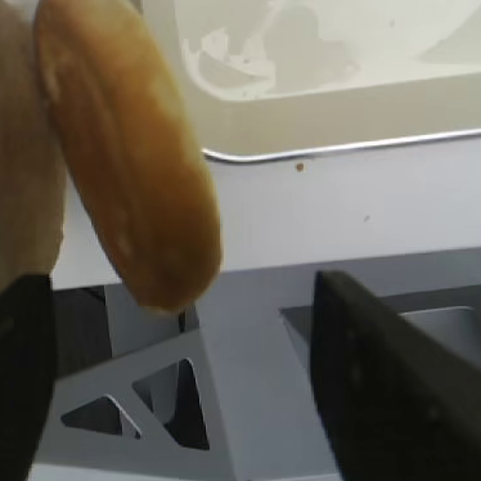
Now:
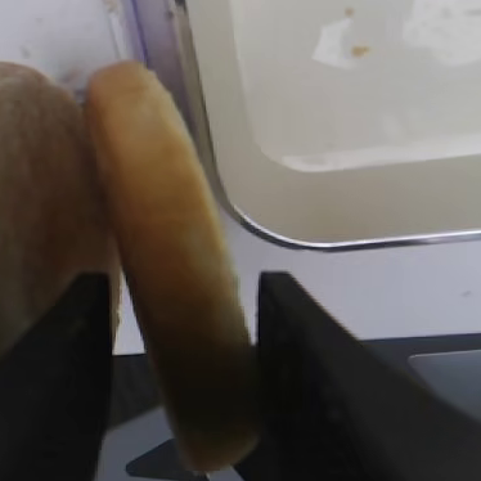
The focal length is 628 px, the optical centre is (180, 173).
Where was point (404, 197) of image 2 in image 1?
[313, 118]
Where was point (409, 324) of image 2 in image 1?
[320, 246]
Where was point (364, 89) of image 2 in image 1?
[280, 24]
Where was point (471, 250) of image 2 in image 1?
[370, 174]
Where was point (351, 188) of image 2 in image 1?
[270, 113]
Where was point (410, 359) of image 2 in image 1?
hidden
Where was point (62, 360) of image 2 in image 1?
on the gripper
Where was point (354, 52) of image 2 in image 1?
out of view
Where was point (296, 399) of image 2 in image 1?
on the gripper
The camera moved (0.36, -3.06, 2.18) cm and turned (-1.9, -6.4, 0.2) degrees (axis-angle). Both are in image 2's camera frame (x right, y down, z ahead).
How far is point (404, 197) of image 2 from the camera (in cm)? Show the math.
Match in image 1: (313, 118)
Lens distortion: small
Without the rotation = (313, 118) rotated by (1.9, 6.4, -0.2) degrees = (389, 94)
Disparity in y = 94 - 197 = -103 px
Pixels from centre = 94 - 173 = -79 px
Depth = (focal length * move down - pixels from centre * move ahead) / disparity = (628 * (-3.06) - (-79) * 2.18) / (-103) = (-1921.68 - (-172.22)) / (-103) = -1749.46 / (-103) = 17.0 cm
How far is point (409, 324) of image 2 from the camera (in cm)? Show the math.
Match in image 1: (320, 246)
Lens distortion: small
Without the rotation = (320, 246) rotated by (1.9, 6.4, -0.2) degrees = (395, 226)
Disparity in y = 226 - 324 = -98 px
Pixels from centre = 226 - 173 = 53 px
Depth = (focal length * move down - pixels from centre * move ahead) / disparity = (628 * (-3.06) - 53 * 2.18) / (-98) = (-1921.68 - 115.54) / (-98) = -2037.22 / (-98) = 20.8 cm
